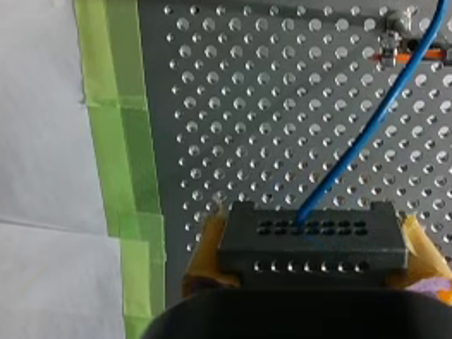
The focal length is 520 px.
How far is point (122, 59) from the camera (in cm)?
40.4
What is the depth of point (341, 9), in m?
0.375
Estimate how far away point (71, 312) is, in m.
0.497
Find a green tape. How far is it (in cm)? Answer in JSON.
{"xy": [105, 4], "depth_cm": 39.1}
